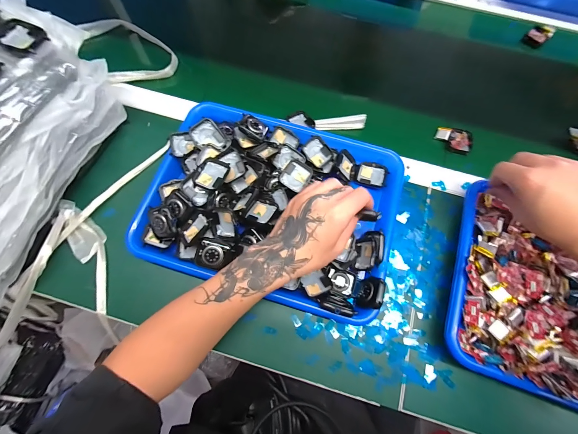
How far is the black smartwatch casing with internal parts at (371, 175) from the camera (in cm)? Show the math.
Edge pixels: (355, 173), (387, 173)
True size ~ 4.9 cm
Size in the image = 387 - 355 = 32 px
Focal length ~ 260 px
Depth = focal length * true size / size in the image = 260 * 4.9 / 32 = 39.8 cm
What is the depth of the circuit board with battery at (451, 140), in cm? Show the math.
Edge pixels: (434, 135), (472, 144)
True size ~ 6.4 cm
Size in the image = sqrt((472 - 434)**2 + (144 - 135)**2) = 39 px
Depth = focal length * true size / size in the image = 260 * 6.4 / 39 = 42.7 cm
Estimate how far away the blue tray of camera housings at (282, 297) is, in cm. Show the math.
Edge pixels: (153, 177), (392, 242)
True size ~ 34.0 cm
Size in the image = sqrt((392 - 153)**2 + (242 - 177)**2) = 248 px
Depth = focal length * true size / size in the image = 260 * 34.0 / 248 = 35.6 cm
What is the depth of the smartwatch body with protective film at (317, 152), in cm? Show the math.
Edge pixels: (307, 141), (328, 163)
True size ~ 4.5 cm
Size in the image = sqrt((328 - 307)**2 + (163 - 141)**2) = 30 px
Depth = focal length * true size / size in the image = 260 * 4.5 / 30 = 39.0 cm
